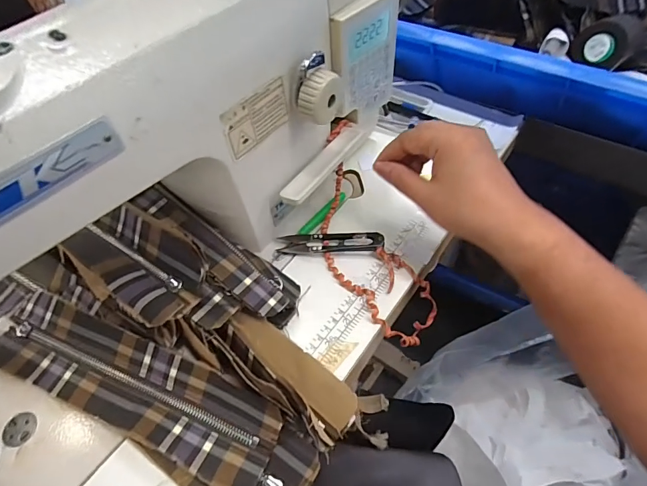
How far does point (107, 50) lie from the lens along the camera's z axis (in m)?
0.21

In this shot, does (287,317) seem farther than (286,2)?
Yes

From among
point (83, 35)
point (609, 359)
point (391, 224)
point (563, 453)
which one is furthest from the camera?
point (563, 453)

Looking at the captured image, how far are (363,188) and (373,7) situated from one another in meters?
0.17

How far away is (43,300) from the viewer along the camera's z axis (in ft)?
1.17

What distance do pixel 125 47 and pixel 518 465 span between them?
91.6 centimetres

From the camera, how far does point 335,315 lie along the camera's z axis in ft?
1.14

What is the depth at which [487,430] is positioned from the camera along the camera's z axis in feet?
2.65

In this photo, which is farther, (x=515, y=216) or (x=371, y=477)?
(x=371, y=477)

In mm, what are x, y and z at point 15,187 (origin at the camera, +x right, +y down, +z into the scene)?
(-148, -27, 193)

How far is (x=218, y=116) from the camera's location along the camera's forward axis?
26.8 centimetres

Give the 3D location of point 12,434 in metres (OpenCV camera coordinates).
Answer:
(-0.237, 0.145, 0.305)

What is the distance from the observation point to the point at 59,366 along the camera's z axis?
12.90 inches

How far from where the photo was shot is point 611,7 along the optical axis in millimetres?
535

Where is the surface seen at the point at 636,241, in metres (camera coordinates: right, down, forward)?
(0.572, -0.002, 0.730)

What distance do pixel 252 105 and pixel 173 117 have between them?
6.5 centimetres

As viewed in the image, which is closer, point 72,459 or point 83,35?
point 83,35

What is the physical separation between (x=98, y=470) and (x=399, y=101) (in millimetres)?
487

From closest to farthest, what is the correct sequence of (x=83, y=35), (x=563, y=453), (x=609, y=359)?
1. (x=83, y=35)
2. (x=609, y=359)
3. (x=563, y=453)

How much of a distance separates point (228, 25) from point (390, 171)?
165mm

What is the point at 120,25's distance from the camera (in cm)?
22.1

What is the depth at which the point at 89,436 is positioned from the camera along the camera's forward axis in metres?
0.30
